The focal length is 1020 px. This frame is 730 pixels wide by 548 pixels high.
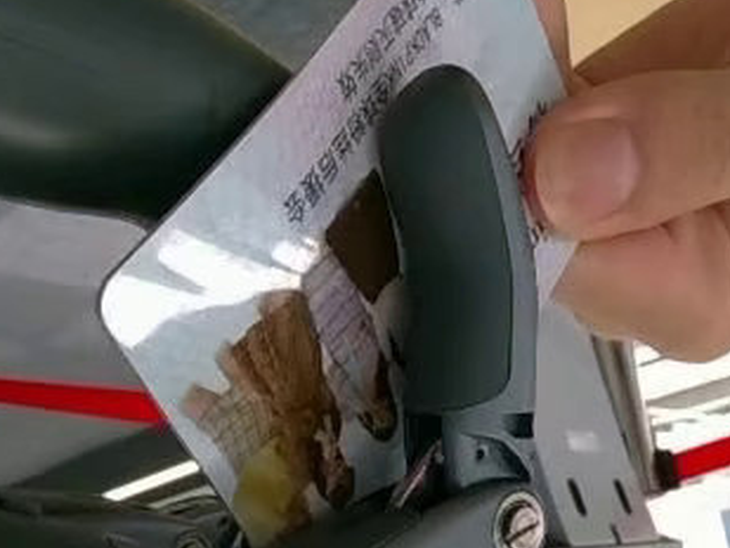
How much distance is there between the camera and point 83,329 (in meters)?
3.229

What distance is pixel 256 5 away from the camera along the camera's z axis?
71.17 inches

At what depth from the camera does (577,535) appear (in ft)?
3.871

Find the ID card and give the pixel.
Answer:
(315, 232)

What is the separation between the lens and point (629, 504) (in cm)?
131.9
